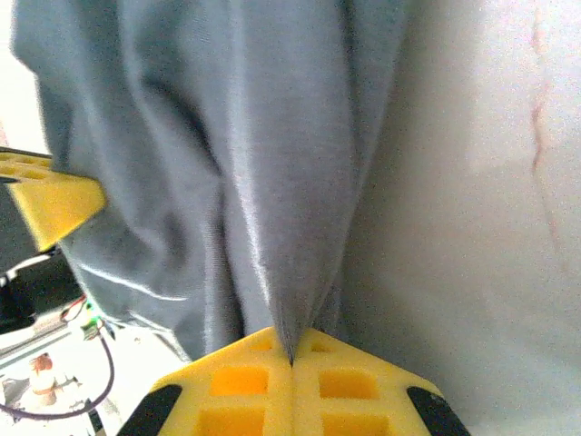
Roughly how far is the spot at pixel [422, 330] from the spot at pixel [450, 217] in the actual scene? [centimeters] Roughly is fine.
4 centimeters

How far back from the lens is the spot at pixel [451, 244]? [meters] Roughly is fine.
0.09 meters

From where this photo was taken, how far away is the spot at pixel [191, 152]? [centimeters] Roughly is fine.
13 centimeters

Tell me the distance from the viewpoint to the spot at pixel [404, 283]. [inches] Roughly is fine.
4 inches

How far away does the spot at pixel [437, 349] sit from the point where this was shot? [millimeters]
109 millimeters

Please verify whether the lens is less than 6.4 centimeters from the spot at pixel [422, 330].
no

